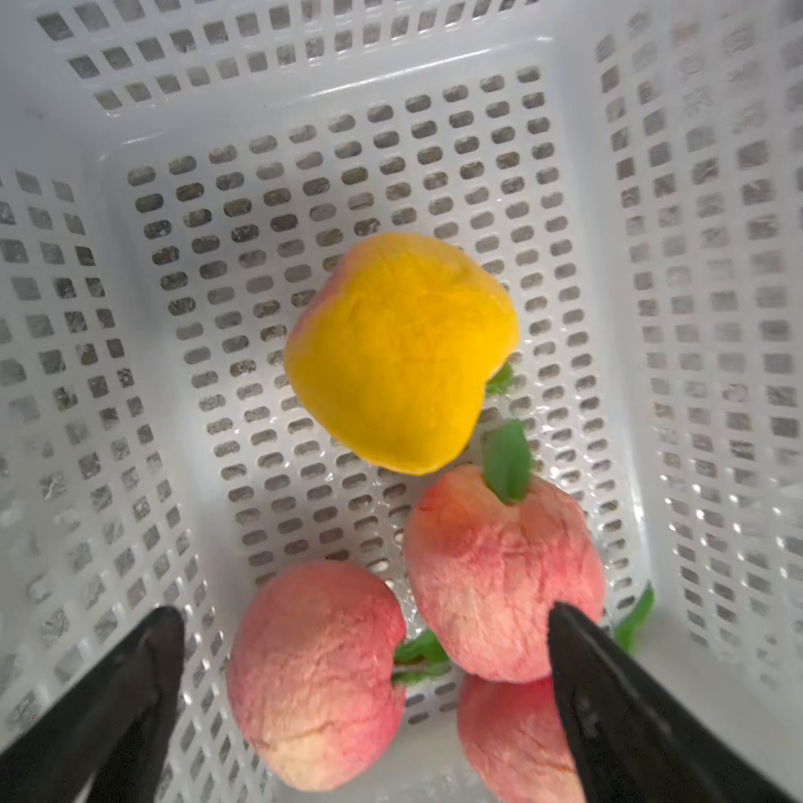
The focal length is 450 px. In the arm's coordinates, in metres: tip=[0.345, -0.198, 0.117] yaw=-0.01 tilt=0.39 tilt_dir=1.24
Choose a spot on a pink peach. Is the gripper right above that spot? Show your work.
Pink peach: at (510, 723)
Going straight down, the gripper lands at: (340, 480)
Offset right in the image ≈ 0.058 m
Offset up in the image ≈ -0.071 m
Image right, in the arm's axes = (cos(yaw), sin(yaw)) = (cos(-0.01), sin(-0.01)) = (1.000, -0.010)
Image up, in the arm's axes = (-sin(yaw), cos(yaw)) = (0.010, 1.000)
Move = offset right × image right + offset up × image up = 0.058 × (1.000, -0.010) + (-0.071) × (0.010, 1.000) = (0.057, -0.072) m
New position = tip + move = (0.345, -0.198) + (0.057, -0.072) = (0.402, -0.270) m
Distance to move = √(0.057² + (-0.072)²) = 0.092 m
Lined up (within 0.02 m)? 0.092 ≥ 0.02, so no
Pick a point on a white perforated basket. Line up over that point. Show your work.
White perforated basket: at (55, 202)
Going straight down, the gripper lands at: (340, 480)
Offset right in the image ≈ -0.094 m
Offset up in the image ≈ 0.099 m
Image right, in the arm's axes = (cos(yaw), sin(yaw)) = (cos(-0.01), sin(-0.01)) = (1.000, -0.010)
Image up, in the arm's axes = (-sin(yaw), cos(yaw)) = (0.010, 1.000)
Move = offset right × image right + offset up × image up = -0.094 × (1.000, -0.010) + 0.099 × (0.010, 1.000) = (-0.093, 0.100) m
New position = tip + move = (0.345, -0.198) + (-0.093, 0.100) = (0.252, -0.098) m
Distance to move = √((-0.093)² + 0.100²) = 0.137 m
Already lined up (within 0.02 m)? 0.137 ≥ 0.02, so no
